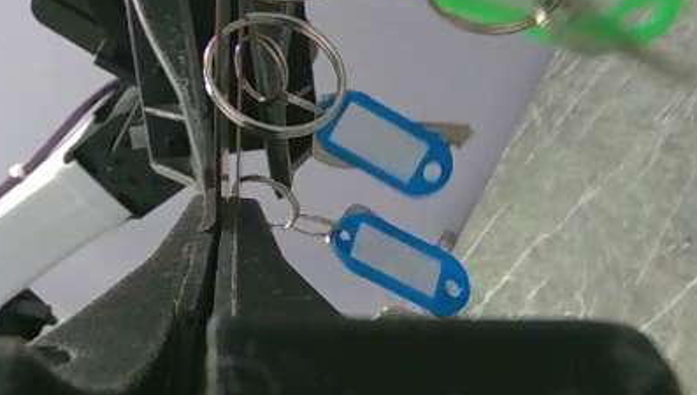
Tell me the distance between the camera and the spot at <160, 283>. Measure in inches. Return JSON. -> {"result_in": 4}
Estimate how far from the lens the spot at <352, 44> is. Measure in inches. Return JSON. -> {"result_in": 29}
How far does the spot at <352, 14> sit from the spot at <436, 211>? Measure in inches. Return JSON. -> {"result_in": 9}
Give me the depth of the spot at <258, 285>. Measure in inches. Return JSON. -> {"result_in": 4}
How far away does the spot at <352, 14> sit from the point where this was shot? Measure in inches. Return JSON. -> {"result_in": 29}
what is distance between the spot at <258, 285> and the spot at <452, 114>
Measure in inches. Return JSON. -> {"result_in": 27}
